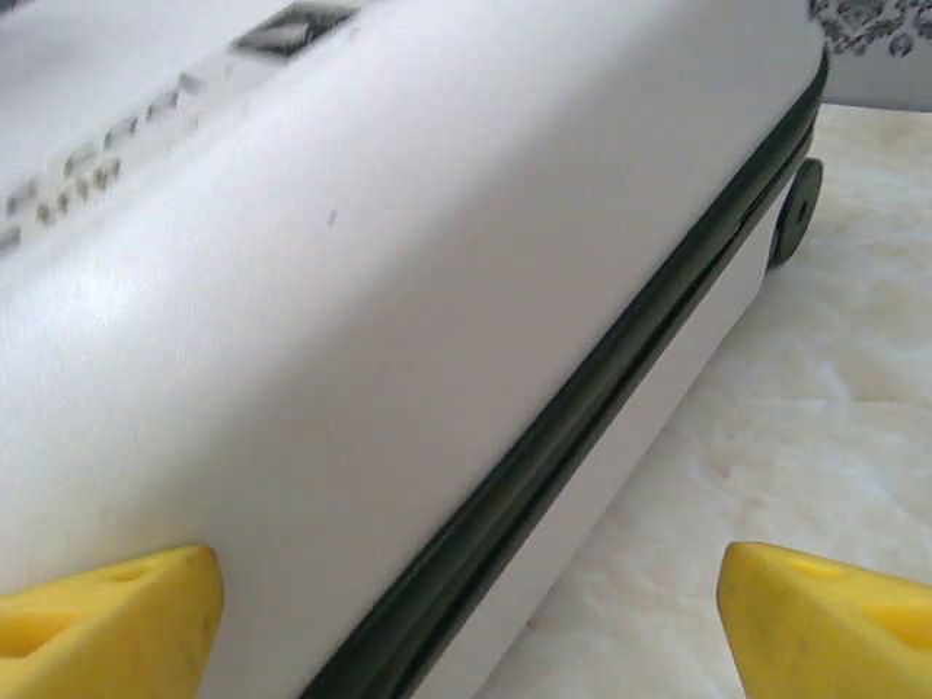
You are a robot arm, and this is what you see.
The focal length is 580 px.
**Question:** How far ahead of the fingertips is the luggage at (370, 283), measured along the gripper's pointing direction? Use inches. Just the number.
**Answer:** 1.0

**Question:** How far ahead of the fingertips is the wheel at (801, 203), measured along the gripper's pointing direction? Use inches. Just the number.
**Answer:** 9.2

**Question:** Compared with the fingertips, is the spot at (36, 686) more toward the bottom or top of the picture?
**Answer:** bottom

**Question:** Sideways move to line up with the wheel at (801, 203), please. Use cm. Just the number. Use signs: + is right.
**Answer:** +17.7

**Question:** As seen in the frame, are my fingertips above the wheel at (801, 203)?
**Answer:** no

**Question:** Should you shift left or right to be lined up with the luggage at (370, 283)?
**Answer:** left

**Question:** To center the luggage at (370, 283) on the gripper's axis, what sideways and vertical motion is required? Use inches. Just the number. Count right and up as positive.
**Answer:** [-0.7, +1.6]

